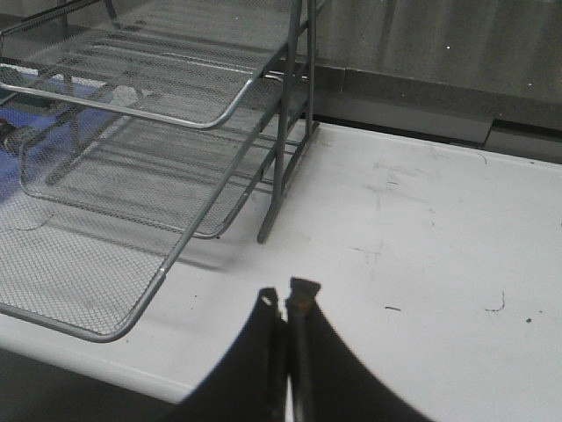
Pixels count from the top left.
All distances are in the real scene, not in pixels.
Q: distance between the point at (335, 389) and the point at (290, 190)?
19.5 in.
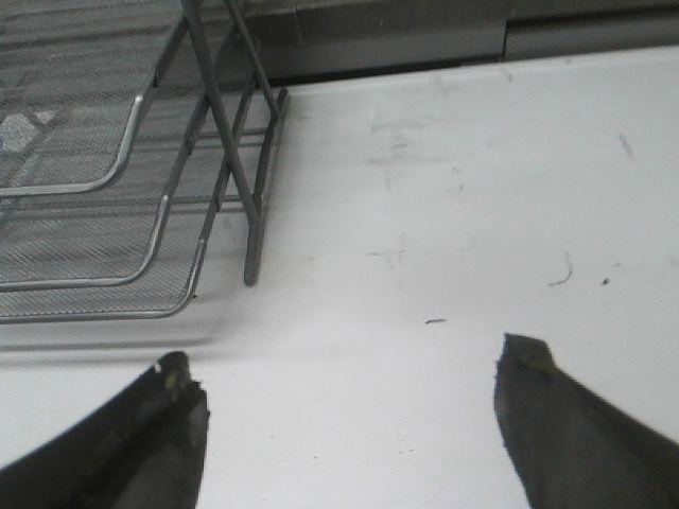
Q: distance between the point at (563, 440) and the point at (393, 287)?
13.2 in.
